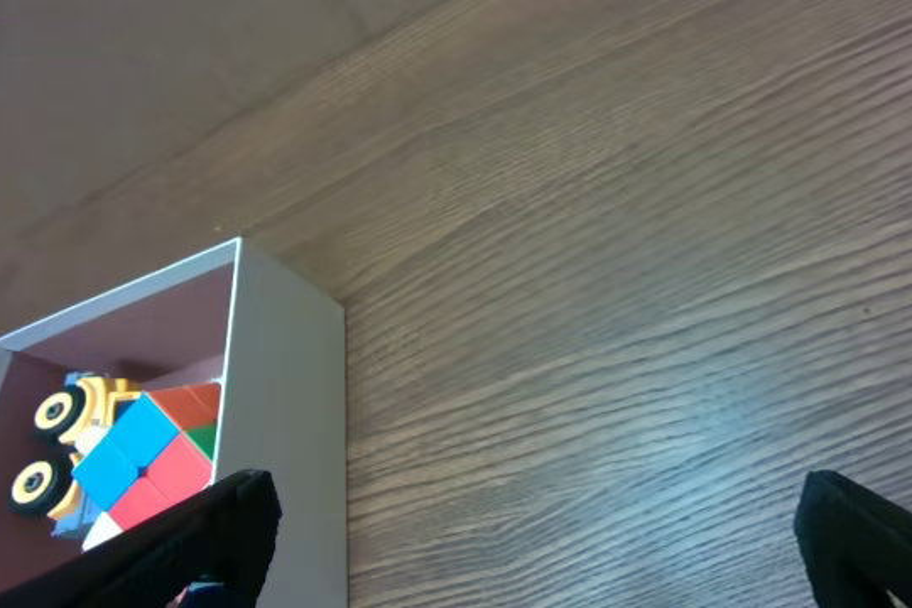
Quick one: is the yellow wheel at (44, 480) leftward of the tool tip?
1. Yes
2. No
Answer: 1
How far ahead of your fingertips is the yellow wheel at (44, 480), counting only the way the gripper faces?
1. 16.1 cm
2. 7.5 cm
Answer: 1
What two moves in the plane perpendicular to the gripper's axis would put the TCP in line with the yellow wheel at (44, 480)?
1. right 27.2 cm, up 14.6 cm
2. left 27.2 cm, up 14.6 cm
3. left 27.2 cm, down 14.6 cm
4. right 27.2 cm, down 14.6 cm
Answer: 3
